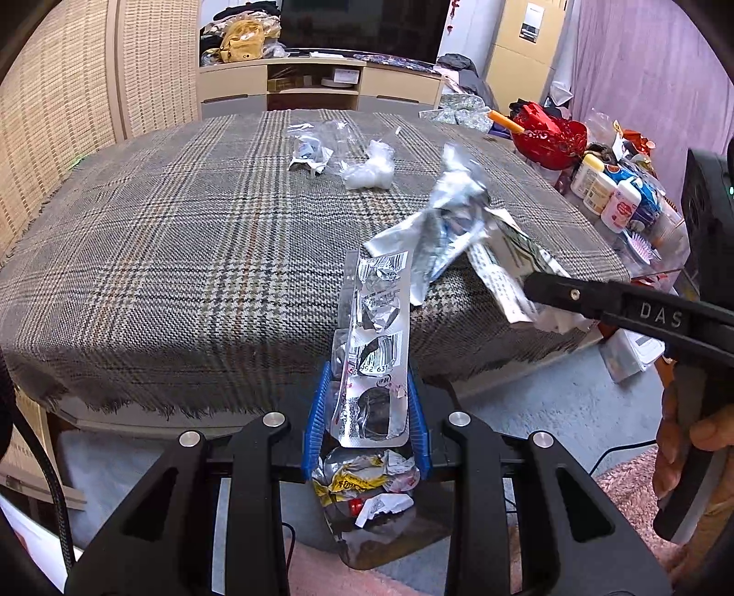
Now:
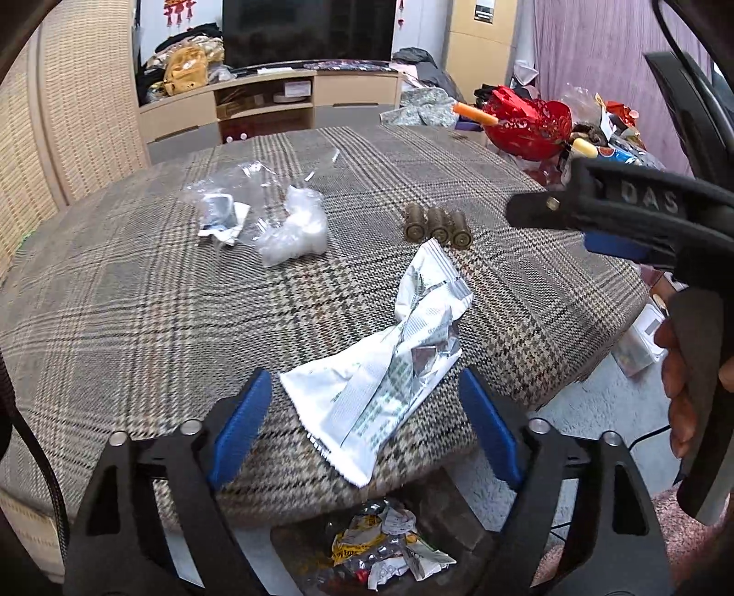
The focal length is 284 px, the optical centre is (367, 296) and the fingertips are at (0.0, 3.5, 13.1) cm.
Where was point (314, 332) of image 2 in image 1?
[383, 227]
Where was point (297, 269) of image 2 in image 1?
[370, 194]
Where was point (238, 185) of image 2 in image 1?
[325, 135]
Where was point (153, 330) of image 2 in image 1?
[255, 212]
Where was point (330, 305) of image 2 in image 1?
[394, 216]
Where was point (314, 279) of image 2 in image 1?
[381, 201]
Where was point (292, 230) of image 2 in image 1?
[371, 167]
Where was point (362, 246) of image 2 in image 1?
[414, 191]
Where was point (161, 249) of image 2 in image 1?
[255, 168]
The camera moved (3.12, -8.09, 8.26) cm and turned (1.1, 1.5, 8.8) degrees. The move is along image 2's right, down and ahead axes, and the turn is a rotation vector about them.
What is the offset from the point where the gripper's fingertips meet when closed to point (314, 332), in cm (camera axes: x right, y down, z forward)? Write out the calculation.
Same point in image 1: (383, 227)
Lens distortion: small
Corrected for the turn = (383, 227) rotated by (-1.1, -1.5, -8.8) degrees = (365, 232)
Shift in y = 232 − 332 = -100 px
Pixels from centre = 232 − 296 = -64 px
Depth = (focal length × move down − pixels from centre × move ahead) ÷ shift = (284 × (-8.09) − (-64) × 8.26) ÷ (-100) = (-2297.56 − (-528.64)) ÷ (-100) = -1768.92 ÷ (-100) = 17.7 cm
Right of the camera = (x − centre x) × depth ÷ focal length = (314 − 367) × 17.7 ÷ 284 = -3.3 cm
Down from the camera = (y − centre y) × depth ÷ focal length = (332 − 296) × 17.7 ÷ 284 = 2.2 cm
Offset = (right, down, depth) − fingertips = (-3.3, 2.2, 17.7) − (0.0, 3.5, 13.1) = (-3.3, -1.3, 4.6) cm
Would the fingertips close on that exact spot? no
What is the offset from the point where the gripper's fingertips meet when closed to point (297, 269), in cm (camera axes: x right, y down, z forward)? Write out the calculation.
Same point in image 1: (370, 194)
Lens distortion: too large to triangulate
Depth ≈ 20.6 cm
Right of the camera = (x − centre x) × depth ÷ focal length = (297 − 367) × 20.6 ÷ 284 = -5.1 cm
Down from the camera = (y − centre y) × depth ÷ focal length = (269 − 296) × 20.6 ÷ 284 = -2.0 cm
Offset = (right, down, depth) − fingertips = (-5.1, -2.0, 20.6) − (0.0, 3.5, 13.1) = (-5.1, -5.5, 7.5) cm
Would the fingertips close on that exact spot? no
